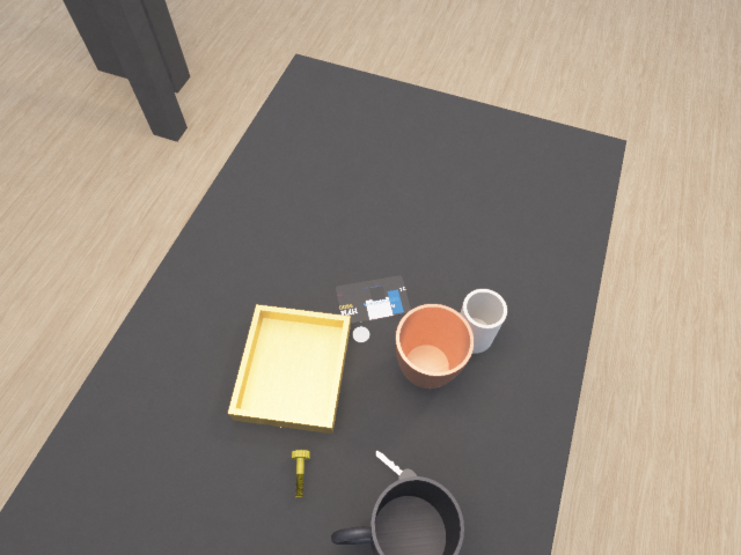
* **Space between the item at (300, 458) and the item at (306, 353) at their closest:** 2.4 centimetres
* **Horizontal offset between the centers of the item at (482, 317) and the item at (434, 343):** 7.2 centimetres
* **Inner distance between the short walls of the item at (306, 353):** 11.9 centimetres
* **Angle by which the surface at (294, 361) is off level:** 0 deg
